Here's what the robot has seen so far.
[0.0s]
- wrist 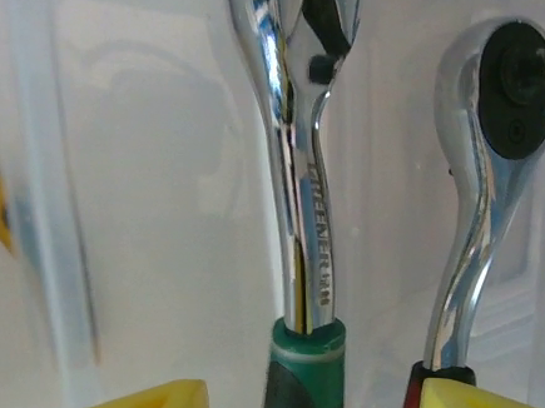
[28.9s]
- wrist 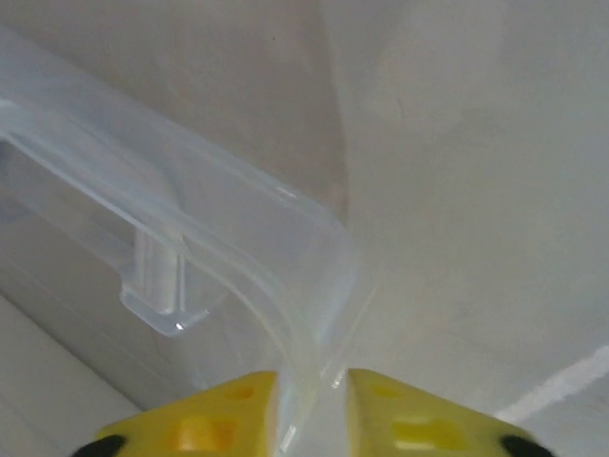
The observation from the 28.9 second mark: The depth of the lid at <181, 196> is 14.6 centimetres.
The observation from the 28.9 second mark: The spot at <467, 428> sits 6.6 centimetres from the camera.
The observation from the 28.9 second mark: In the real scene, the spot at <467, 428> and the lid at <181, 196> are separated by 11.3 centimetres, point to point.
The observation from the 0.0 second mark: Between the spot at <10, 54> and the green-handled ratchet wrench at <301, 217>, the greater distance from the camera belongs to the spot at <10, 54>.
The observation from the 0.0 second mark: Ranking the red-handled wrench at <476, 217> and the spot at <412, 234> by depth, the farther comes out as the spot at <412, 234>.
